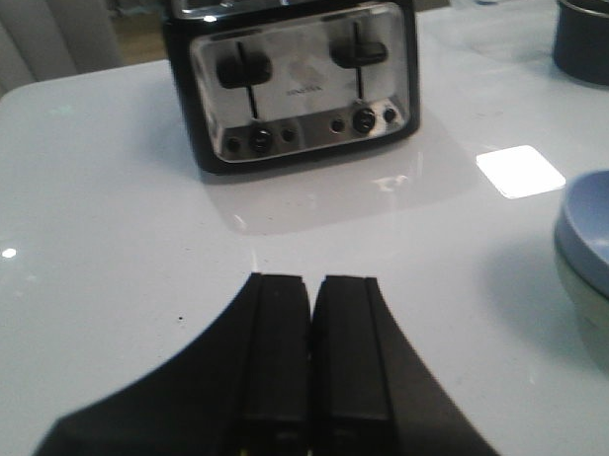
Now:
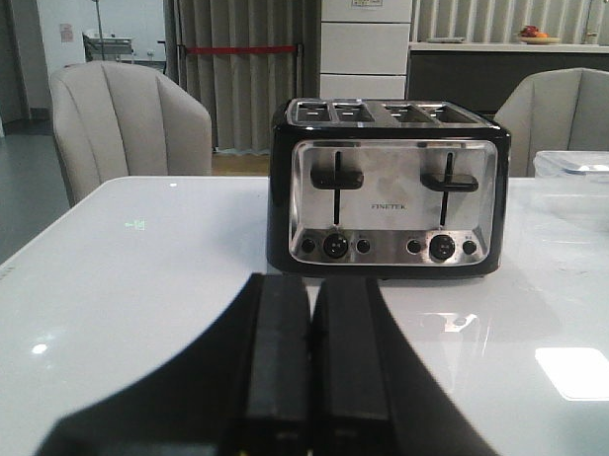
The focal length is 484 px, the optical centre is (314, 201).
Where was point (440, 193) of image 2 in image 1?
[353, 70]
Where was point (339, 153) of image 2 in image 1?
[240, 44]
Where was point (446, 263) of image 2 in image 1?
[370, 135]
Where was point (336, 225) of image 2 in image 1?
[256, 119]
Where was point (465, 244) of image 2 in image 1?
[385, 113]
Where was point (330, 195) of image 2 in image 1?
[242, 91]
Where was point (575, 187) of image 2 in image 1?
[488, 15]
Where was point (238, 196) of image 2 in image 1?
[152, 89]
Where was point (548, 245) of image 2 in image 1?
[466, 87]
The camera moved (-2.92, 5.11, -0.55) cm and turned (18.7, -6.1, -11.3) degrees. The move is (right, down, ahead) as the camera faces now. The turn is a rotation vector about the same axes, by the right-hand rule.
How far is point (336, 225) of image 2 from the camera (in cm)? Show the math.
Same point in image 1: (256, 119)
Lens distortion: small
With the camera's turn undone = (256, 119) rotated by (-18.7, 6.1, 11.3) degrees = (309, 273)
Shift in y = 273 - 225 = 48 px
Pixels from centre = 273 - 201 = 72 px
Depth = (focal length * move down - pixels from centre * move ahead) / shift = (484 * 5.11 - 72 * (-0.55)) / 48 = (2473.24 - (-39.6)) / 48 = 2512.84 / 48 = 52.4 cm
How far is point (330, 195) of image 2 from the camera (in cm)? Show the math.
Same point in image 1: (242, 91)
Lens distortion: small
With the camera's turn undone = (242, 91) rotated by (-18.7, 6.1, 11.3) degrees = (302, 244)
Shift in y = 244 - 195 = 49 px
Pixels from centre = 244 - 201 = 43 px
Depth = (focal length * move down - pixels from centre * move ahead) / shift = (484 * 5.11 - 43 * (-0.55)) / 49 = (2473.24 - (-23.65)) / 49 = 2496.89 / 49 = 51.0 cm
